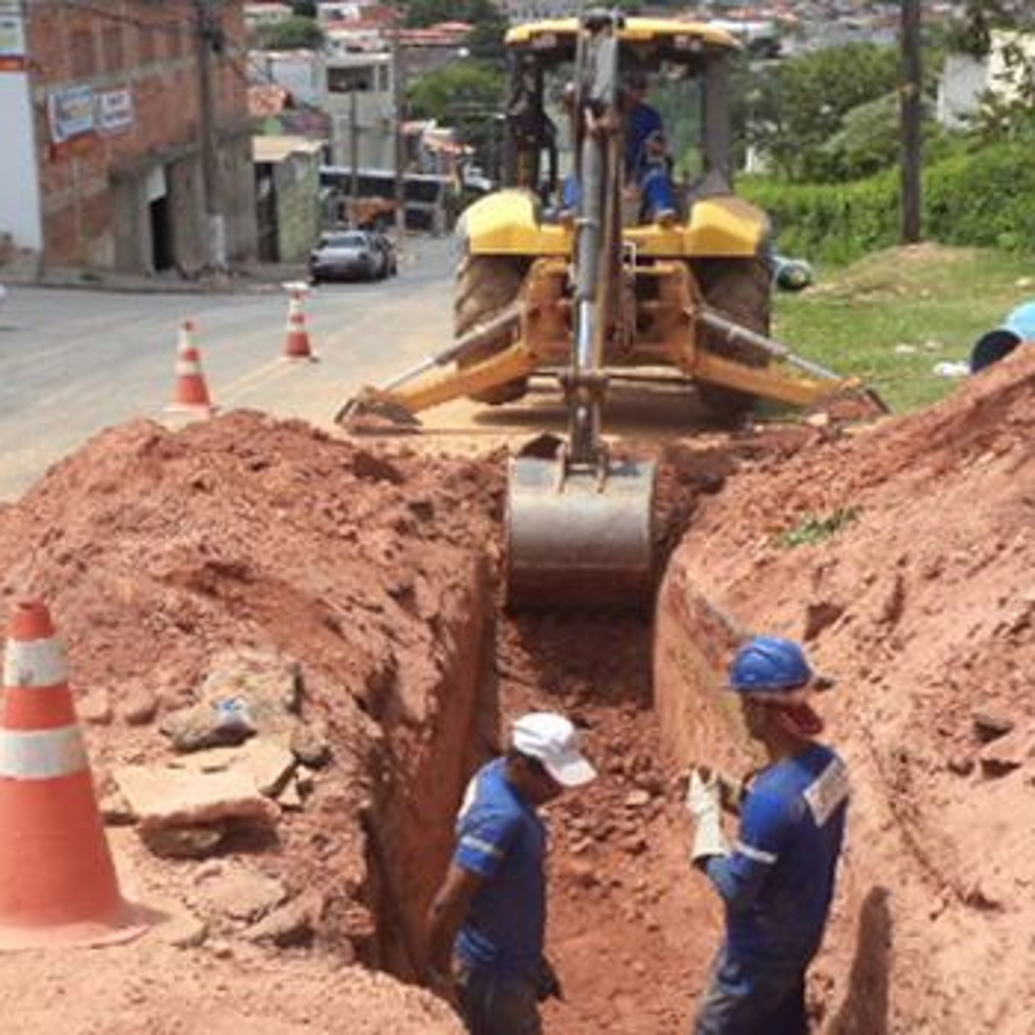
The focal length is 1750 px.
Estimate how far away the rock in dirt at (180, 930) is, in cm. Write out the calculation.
Edges: (157, 928), (208, 928)
Physical size ≈ 14.3 cm
Apparent size = 208 - 157 = 51 px
Depth = focal length · physical size / apparent size = 1750 · 14.3 / 51 = 490.7 cm
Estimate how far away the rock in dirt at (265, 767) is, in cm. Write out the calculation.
Edges: (271, 736), (271, 799)
Physical size ≈ 21.3 cm
Apparent size = 799 - 736 = 63 px
Depth = focal length · physical size / apparent size = 1750 · 21.3 / 63 = 591.7 cm
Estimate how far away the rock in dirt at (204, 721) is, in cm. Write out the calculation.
Edges: (164, 735), (252, 715)
Physical size ≈ 31.3 cm
Apparent size = √((252 - 164)² + (735 - 715)²) = 90 px
Depth = focal length · physical size / apparent size = 1750 · 31.3 / 90 = 608.6 cm
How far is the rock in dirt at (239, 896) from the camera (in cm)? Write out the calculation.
Edges: (201, 886), (287, 898)
Physical size ≈ 25.6 cm
Apparent size = √((287 - 201)² + (898 - 886)²) = 87 px
Depth = focal length · physical size / apparent size = 1750 · 25.6 / 87 = 514.9 cm
